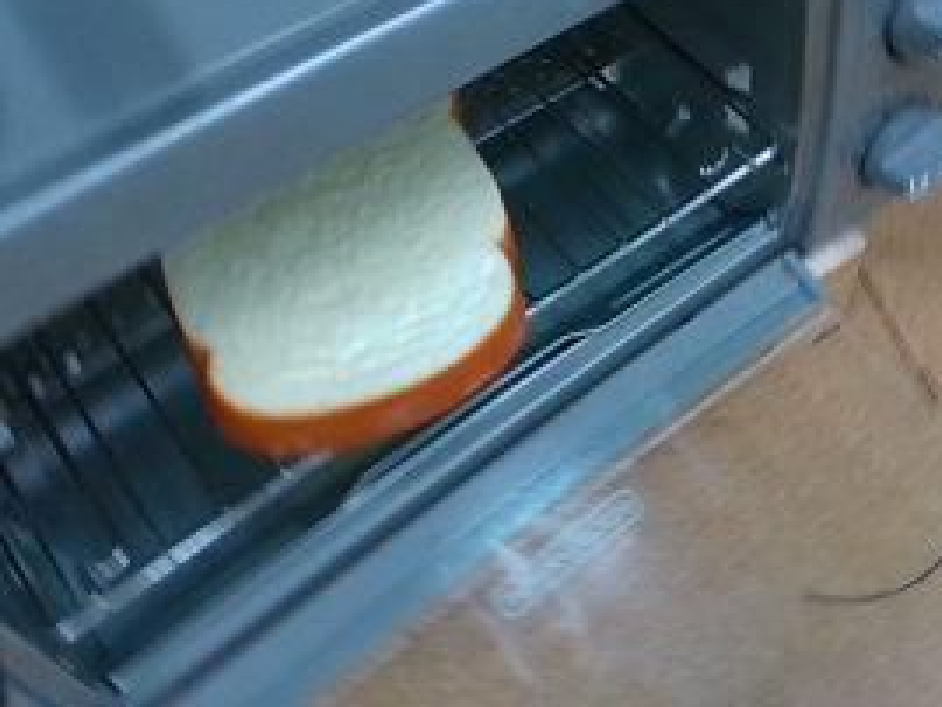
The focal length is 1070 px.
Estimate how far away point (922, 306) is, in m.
0.49
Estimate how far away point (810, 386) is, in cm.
46.9
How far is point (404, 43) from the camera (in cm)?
24.9
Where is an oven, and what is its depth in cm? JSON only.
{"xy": [281, 8], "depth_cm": 24.4}
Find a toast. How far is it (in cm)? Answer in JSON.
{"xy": [351, 295], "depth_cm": 30.9}
